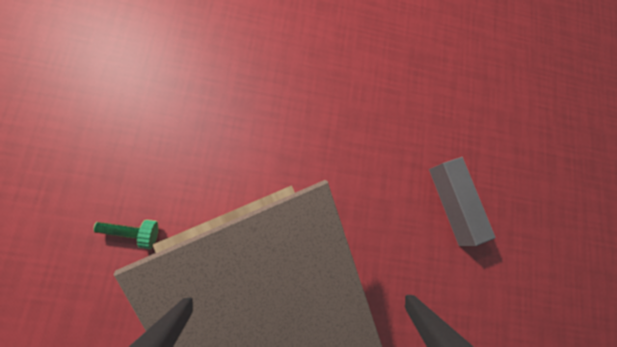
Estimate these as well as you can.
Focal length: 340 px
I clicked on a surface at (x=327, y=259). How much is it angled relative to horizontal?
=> about 24°
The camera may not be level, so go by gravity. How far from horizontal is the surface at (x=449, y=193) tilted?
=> about 89°
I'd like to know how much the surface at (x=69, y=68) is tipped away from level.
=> about 0°
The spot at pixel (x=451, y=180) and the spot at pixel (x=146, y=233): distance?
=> about 22.4 cm
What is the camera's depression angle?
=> about 75°
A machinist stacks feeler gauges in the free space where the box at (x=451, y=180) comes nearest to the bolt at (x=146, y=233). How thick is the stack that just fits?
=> about 21.6 cm
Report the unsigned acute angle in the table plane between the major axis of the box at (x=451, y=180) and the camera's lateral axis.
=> about 71°
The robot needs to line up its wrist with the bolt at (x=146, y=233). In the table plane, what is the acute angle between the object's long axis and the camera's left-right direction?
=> about 8°
